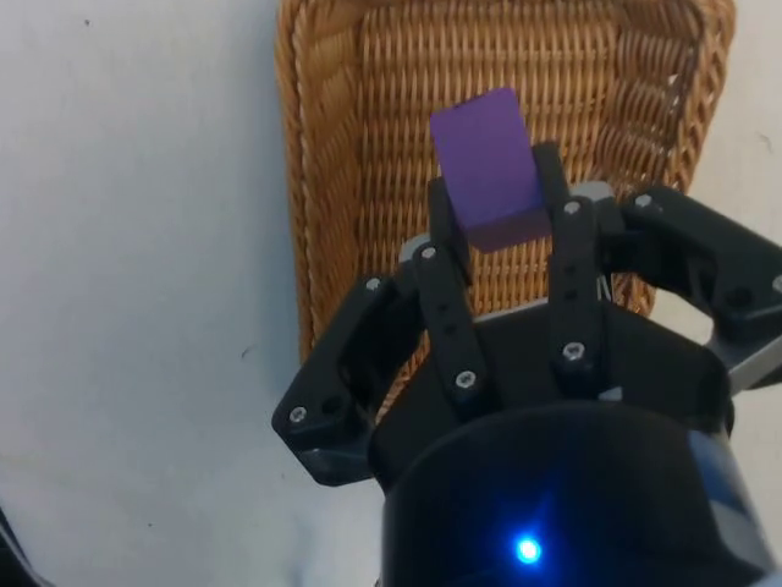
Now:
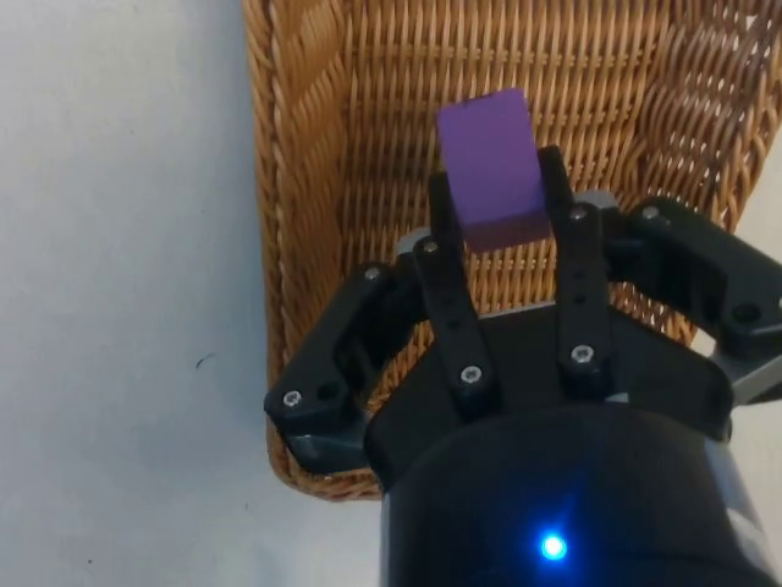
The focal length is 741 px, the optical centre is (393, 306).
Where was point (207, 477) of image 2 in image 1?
[250, 451]
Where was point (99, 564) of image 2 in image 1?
[159, 528]
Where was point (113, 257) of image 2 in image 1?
[175, 267]
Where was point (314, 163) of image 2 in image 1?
[334, 193]
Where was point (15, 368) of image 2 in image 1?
[94, 359]
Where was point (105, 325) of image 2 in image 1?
[168, 323]
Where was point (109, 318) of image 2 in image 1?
[171, 317]
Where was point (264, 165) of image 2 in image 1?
[295, 197]
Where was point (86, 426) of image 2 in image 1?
[150, 407]
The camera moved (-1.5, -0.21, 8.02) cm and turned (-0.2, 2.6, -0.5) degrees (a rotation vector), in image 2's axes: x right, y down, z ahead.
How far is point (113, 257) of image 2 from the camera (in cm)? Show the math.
Same point in image 1: (175, 267)
Lens distortion: small
Corrected for the turn = (175, 267) rotated by (0.2, -2.6, 0.5) degrees = (138, 262)
Parallax in x = 138 − 113 = 25 px
Pixels from centre = 138 − 393 = -255 px
Depth = (focal length × move right − pixels from centre × move ahead) / parallax = (741 × (-1.5) − (-255) × 8.02) / 25 = (-1111.5 − (-2045.1)) / 25 = 933.6 / 25 = 37.3 cm
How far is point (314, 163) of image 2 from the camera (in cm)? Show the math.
Same point in image 1: (334, 193)
Lens distortion: small
Corrected for the turn = (334, 193) rotated by (0.2, -2.6, 0.5) degrees = (301, 189)
Parallax in y = 189 − 163 = 26 px
Pixels from centre = 189 − 306 = -117 px
Depth = (focal length × move down − pixels from centre × move ahead) / parallax = (741 × (-0.21) − (-117) × 8.02) / 26 = (-155.61 − (-938.34)) / 26 = 782.73 / 26 = 30.1 cm
